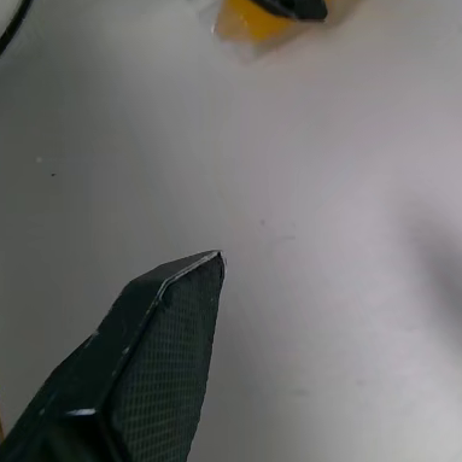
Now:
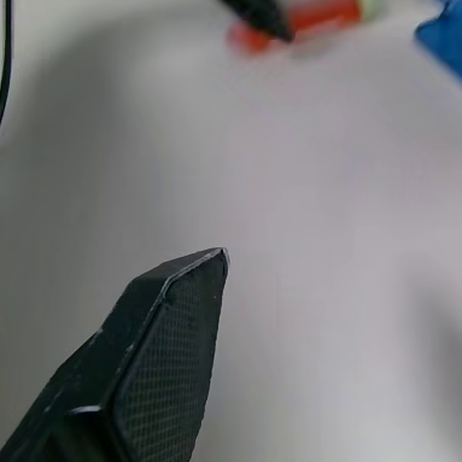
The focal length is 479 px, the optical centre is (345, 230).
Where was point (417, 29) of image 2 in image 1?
out of view
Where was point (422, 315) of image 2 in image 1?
[420, 226]
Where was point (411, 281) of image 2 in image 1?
[405, 190]
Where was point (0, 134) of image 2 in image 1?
out of view
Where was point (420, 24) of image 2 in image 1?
out of view
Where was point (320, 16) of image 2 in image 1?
out of view
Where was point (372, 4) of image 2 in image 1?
out of view
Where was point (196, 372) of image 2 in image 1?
on the gripper
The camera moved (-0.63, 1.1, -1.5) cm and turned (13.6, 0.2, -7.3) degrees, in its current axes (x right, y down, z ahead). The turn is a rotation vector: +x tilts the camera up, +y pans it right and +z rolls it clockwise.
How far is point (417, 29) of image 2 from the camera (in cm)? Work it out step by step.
In image 1: out of view, so can't triangulate
Estimated depth ≈ 34.3 cm
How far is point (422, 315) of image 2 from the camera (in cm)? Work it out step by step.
In image 1: (420, 226)
Lens distortion: small
With the camera's turn undone = (420, 226) rotated by (-13.6, -0.2, 7.3) degrees = (413, 351)
Shift in y = 351 - 315 = 36 px
Pixels from centre = 351 - 230 = 121 px
Depth = (focal length · move down - pixels from centre · move ahead) / shift = (479 · 1.1 - 121 · (-1.5)) / 36 = (526.9 - (-181.5)) / 36 = 708.4 / 36 = 19.7 cm
